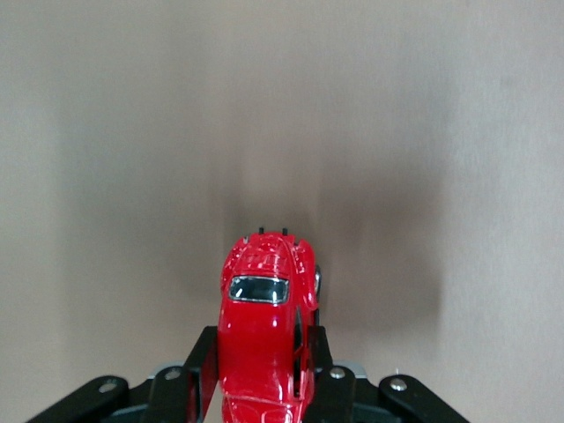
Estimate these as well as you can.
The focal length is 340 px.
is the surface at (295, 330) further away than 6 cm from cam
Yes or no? Yes
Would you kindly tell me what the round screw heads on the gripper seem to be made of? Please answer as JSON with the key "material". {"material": "metal"}
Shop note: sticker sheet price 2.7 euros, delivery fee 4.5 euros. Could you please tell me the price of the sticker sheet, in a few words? 2.7 euros
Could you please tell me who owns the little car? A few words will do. Sorry, the photo can't show that.
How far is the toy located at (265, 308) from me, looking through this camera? About 13.5 cm
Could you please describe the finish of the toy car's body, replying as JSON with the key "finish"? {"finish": "glossy"}
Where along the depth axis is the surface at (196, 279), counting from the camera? About 19.1 cm
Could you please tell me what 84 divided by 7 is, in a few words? It is 12.
